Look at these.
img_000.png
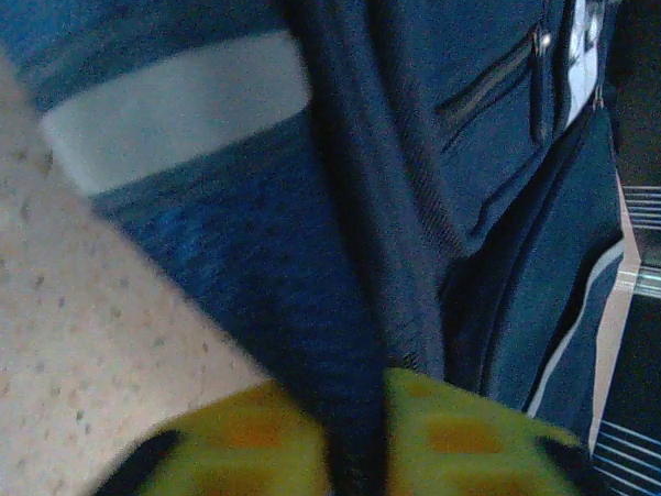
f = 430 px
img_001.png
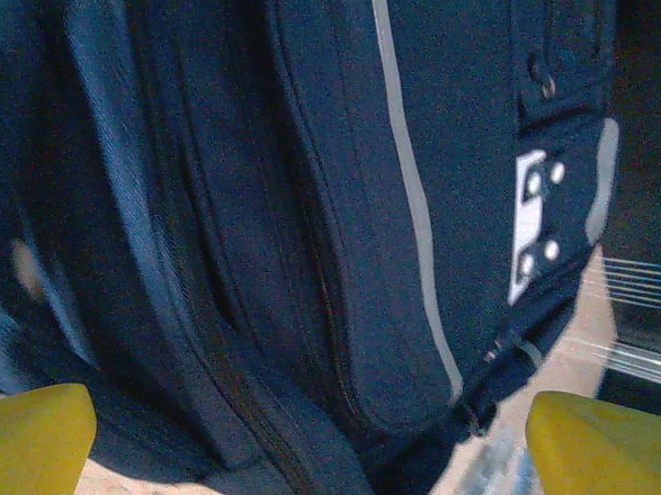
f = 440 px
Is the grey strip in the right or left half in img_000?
Left
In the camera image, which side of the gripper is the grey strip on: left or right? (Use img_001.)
Right
